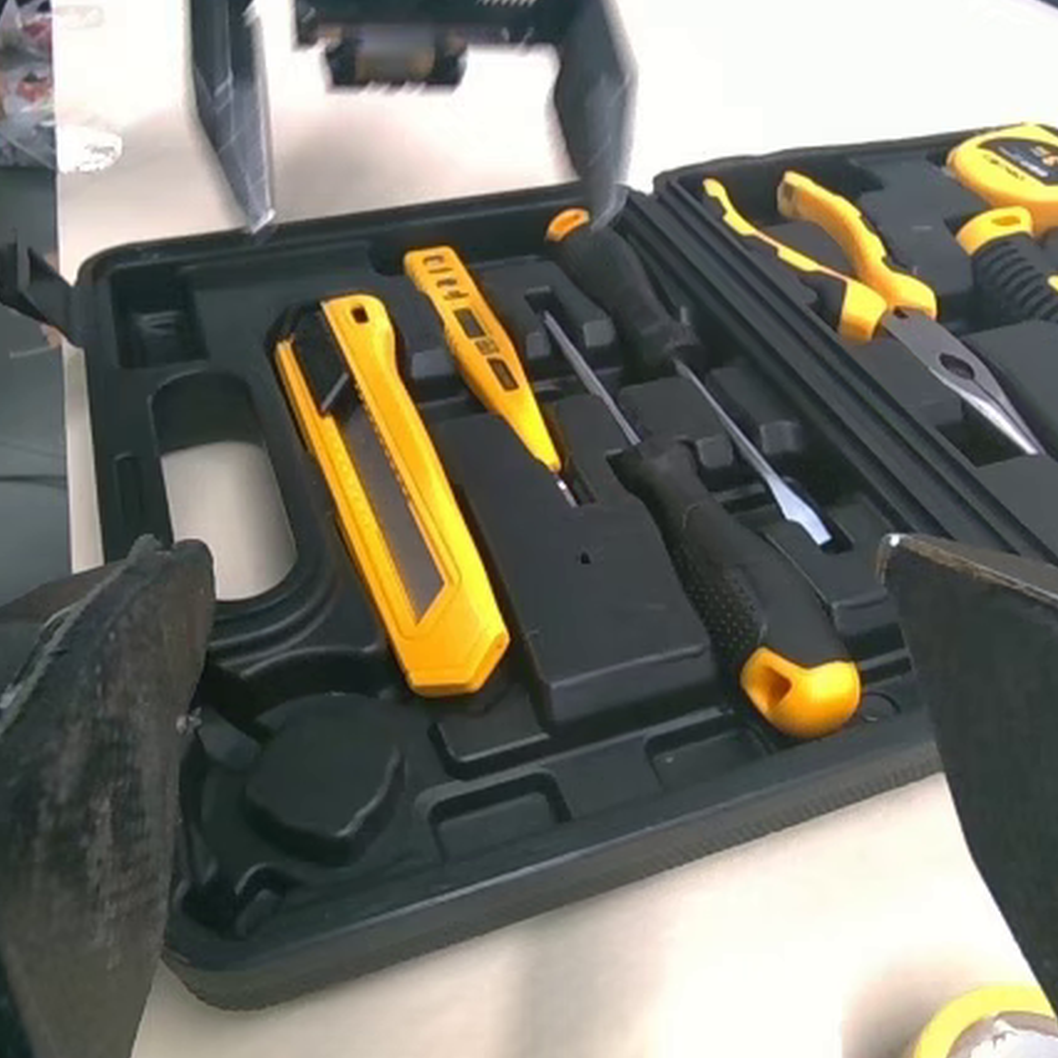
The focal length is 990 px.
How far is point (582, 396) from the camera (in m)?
0.271
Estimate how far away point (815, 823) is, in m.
0.196
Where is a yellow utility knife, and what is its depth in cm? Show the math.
Position in the image: (366, 433)
Edges: (339, 519), (446, 479)
Size in the image = sqrt((446 - 339)**2 + (519 - 479)**2) = 114 px
Real size ~ 2.7 cm
Depth = focal length * real size / size in the image = 990 * 2.7 / 114 = 23.4 cm
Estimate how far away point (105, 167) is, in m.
0.408
